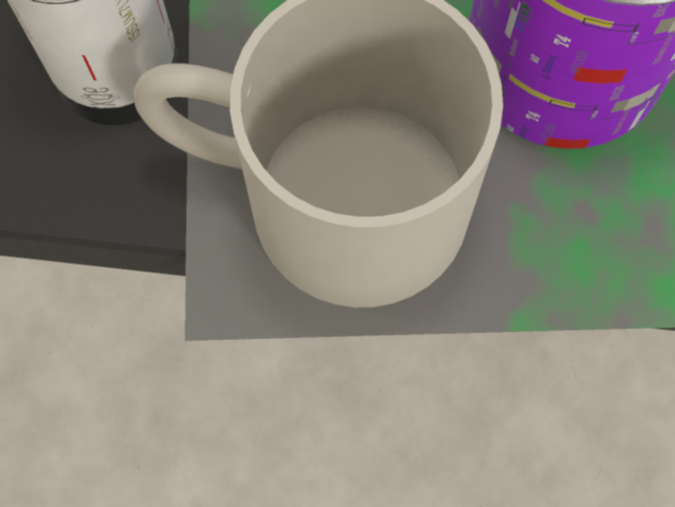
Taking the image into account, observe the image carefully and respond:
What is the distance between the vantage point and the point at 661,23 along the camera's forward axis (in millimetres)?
316

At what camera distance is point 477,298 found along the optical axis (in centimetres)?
38.9

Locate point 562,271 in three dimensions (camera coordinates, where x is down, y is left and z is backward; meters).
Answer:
(0.006, -0.079, -0.391)

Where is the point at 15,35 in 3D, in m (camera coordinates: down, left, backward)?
(-0.082, 0.122, -0.421)

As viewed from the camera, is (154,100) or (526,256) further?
(526,256)

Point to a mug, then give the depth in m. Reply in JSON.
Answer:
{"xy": [349, 139], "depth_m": 0.403}

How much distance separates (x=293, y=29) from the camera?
337 mm

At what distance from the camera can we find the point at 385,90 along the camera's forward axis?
15.42 inches

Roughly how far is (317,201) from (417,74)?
5.8 cm

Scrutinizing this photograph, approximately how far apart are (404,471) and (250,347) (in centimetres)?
21.6

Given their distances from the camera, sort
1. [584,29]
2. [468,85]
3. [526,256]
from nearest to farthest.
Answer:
1. [584,29]
2. [468,85]
3. [526,256]

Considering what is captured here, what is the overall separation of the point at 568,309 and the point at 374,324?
0.222 feet

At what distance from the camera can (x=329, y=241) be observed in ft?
1.06

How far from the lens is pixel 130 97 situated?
39.2 centimetres

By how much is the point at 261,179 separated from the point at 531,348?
957mm

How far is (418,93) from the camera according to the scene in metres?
0.38

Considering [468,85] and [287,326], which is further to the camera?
[287,326]

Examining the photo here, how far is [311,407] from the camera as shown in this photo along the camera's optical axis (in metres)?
1.21
